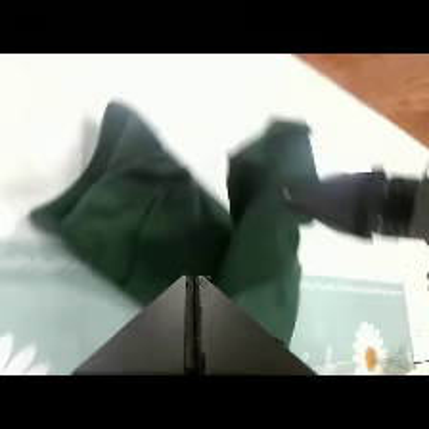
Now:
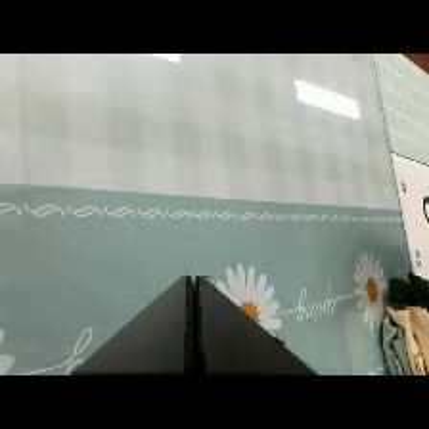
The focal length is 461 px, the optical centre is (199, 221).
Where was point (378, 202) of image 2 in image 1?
[382, 274]
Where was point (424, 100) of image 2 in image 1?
out of view
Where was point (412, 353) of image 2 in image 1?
out of view
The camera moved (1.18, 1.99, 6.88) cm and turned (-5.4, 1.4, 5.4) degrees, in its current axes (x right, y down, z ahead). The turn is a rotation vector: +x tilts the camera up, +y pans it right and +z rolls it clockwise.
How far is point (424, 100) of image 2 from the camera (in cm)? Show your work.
Match in image 1: out of view, so can't triangulate
Depth ≈ 110.4 cm
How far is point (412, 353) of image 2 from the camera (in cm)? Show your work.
Match in image 1: out of view, so can't triangulate
Depth ≈ 67.7 cm
